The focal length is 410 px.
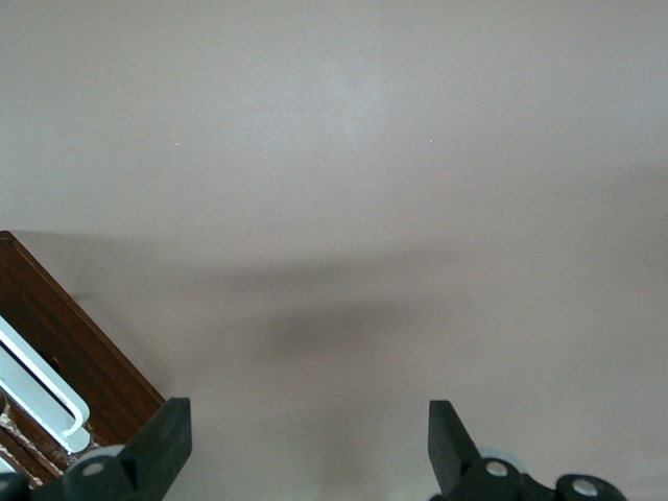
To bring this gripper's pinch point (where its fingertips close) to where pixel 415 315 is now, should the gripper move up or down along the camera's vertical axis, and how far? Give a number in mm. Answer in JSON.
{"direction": "down", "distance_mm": 36}

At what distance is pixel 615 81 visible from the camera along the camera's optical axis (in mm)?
531

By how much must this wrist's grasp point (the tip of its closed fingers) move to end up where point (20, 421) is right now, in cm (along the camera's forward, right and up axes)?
(24.7, -31.0, -11.6)

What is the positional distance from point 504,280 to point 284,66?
1.397 feet

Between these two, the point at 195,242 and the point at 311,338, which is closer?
the point at 195,242

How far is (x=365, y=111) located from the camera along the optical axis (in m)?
0.531

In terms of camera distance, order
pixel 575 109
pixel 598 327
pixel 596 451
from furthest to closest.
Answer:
1. pixel 596 451
2. pixel 598 327
3. pixel 575 109

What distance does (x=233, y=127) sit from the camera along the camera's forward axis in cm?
53.2

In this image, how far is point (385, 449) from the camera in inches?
25.78

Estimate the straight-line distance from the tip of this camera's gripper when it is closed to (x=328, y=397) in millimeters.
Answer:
496

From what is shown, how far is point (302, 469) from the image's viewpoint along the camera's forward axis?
661 millimetres

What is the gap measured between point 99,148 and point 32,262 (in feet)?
0.612

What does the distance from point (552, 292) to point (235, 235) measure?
0.471m

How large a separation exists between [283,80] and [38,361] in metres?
0.431

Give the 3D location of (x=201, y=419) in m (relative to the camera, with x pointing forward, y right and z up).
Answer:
(0.634, -0.212, -0.257)

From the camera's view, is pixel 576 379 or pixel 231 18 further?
pixel 576 379

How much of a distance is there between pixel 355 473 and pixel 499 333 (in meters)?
0.328

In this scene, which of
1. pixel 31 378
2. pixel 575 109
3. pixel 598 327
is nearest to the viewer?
pixel 31 378

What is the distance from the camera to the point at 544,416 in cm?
64.9

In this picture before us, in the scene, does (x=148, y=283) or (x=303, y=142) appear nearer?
(x=303, y=142)

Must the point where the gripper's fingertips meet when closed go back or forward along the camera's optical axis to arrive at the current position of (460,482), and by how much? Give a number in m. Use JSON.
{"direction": "back", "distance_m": 0.051}

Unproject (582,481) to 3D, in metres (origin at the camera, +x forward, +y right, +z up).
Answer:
(0.099, 0.060, -0.055)

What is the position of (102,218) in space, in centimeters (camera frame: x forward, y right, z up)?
(55.5, -32.3, 5.1)

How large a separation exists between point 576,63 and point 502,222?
0.735ft

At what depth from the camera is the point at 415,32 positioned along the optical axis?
20.11 inches

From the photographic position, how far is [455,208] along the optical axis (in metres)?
0.565

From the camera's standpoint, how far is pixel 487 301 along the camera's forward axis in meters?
0.599
